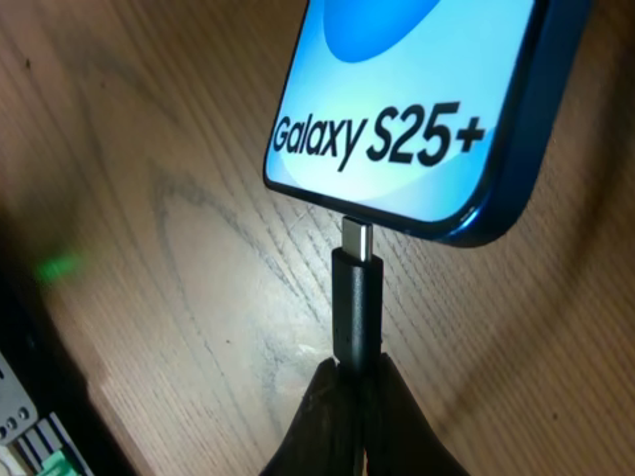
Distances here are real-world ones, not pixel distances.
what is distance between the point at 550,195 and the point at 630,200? Roughly 1.0 in.
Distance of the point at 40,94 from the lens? Roughly 10.5 in.
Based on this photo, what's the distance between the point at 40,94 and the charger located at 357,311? Roughly 10.8 in.
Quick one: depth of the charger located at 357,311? Roughly 3.3 in.
